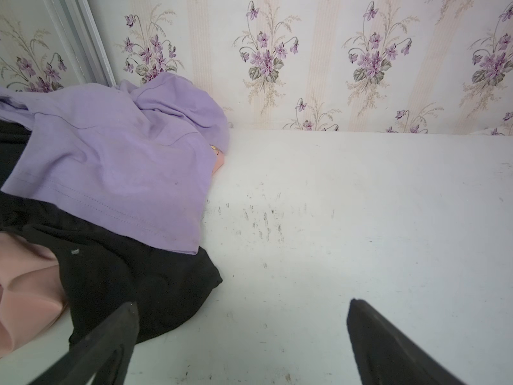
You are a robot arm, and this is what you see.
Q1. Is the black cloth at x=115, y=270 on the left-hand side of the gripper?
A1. yes

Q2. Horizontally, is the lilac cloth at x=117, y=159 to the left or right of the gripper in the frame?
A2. left

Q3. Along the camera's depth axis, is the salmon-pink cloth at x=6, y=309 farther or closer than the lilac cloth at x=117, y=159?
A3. closer

